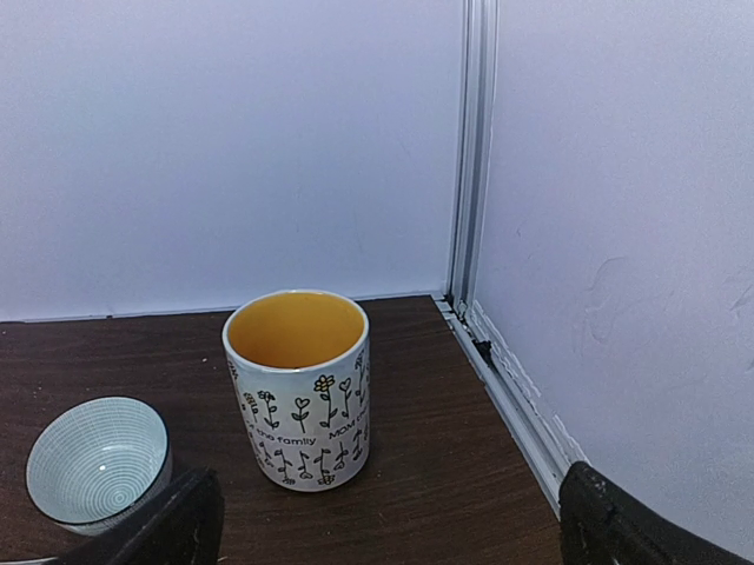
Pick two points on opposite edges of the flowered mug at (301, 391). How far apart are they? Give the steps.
True size ≈ 7.9 cm
Opposite edges: (236, 393), (368, 389)
Size in pixels = √((368 - 236)² + (393 - 389)²) = 132 px
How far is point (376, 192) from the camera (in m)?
0.47
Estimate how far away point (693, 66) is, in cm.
16.3
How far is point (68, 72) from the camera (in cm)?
32.8
